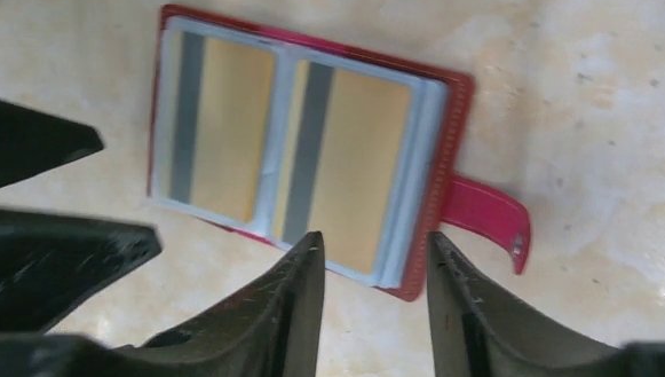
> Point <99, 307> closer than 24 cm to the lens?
No
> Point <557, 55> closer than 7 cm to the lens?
No
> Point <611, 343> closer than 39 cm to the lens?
Yes
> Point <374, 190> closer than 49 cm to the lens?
Yes
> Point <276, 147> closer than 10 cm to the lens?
No
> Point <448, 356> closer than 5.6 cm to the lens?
No
